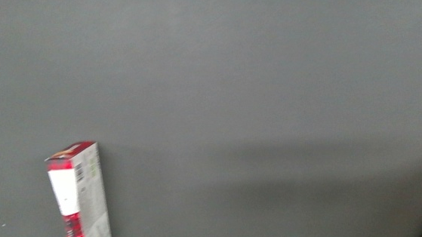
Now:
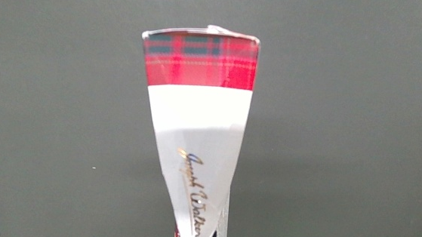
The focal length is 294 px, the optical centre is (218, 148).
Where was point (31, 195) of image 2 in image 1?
out of view
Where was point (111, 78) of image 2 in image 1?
[3, 153]
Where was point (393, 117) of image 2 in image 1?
[255, 165]
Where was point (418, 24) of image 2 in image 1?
[259, 84]
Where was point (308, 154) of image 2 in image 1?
[183, 202]
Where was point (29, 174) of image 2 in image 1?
out of view
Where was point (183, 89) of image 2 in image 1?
out of view
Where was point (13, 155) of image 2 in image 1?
out of view
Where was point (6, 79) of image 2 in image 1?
out of view
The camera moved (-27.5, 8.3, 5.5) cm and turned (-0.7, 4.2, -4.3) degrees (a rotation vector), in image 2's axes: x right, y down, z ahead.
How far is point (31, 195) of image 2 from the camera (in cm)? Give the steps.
In image 1: out of view, so can't triangulate
Estimated depth ≈ 51.1 cm
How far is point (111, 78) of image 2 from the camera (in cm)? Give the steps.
In image 1: (3, 153)
Lens distortion: small
Corrected for the turn = (3, 153) rotated by (0.7, -4.2, 4.3) degrees = (-32, 132)
Shift in x = -32 − 111 = -143 px
Pixels from centre = -32 − 218 = -250 px
Depth = (focal length × move right − pixels from centre × move ahead) / shift = (294 × (-27.5) − (-250) × 5.5) / (-143) = (-8085 − (-1375)) / (-143) = -6710 / (-143) = 46.9 cm
